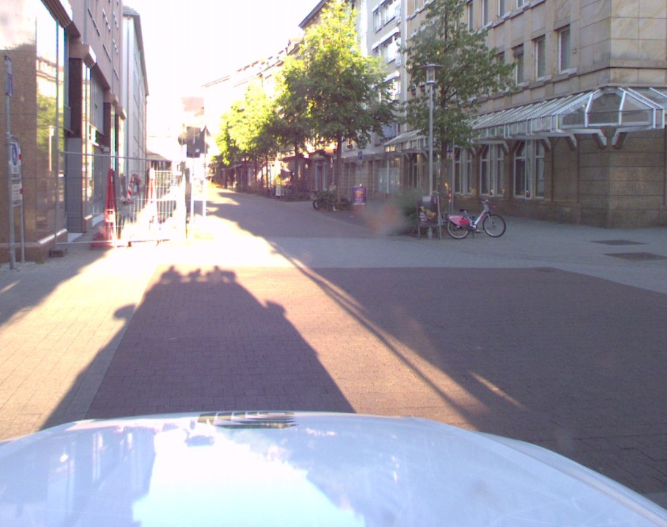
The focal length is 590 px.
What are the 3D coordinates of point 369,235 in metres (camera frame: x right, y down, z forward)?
(0.98, -0.93, 18.76)

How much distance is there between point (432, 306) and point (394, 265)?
3.92 m

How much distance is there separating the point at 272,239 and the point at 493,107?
1415 centimetres

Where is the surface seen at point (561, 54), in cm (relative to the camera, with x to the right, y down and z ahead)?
(785, -737, 2174)

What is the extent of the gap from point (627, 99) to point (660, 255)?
652 cm

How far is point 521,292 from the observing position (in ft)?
30.1

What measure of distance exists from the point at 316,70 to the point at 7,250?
2475 cm

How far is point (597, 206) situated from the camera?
66.6 ft

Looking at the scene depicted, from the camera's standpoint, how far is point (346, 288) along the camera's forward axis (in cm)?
900

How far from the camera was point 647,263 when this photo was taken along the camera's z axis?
13.2 meters

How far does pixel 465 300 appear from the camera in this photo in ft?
27.4

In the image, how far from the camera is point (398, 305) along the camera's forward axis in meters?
7.97

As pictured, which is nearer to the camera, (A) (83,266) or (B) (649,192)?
(A) (83,266)

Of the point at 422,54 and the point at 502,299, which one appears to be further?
the point at 422,54

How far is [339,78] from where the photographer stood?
3002cm

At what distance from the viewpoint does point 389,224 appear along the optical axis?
23141 mm

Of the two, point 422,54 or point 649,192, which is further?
point 649,192

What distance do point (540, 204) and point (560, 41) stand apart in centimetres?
574

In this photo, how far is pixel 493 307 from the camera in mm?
7891

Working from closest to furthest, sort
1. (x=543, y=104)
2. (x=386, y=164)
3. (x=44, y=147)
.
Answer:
(x=44, y=147), (x=543, y=104), (x=386, y=164)

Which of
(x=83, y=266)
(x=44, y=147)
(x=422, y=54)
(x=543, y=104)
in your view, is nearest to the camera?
(x=83, y=266)

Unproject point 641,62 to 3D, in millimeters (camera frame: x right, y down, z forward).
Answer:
(9182, -6149, 19191)

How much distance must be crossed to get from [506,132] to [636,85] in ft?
13.8
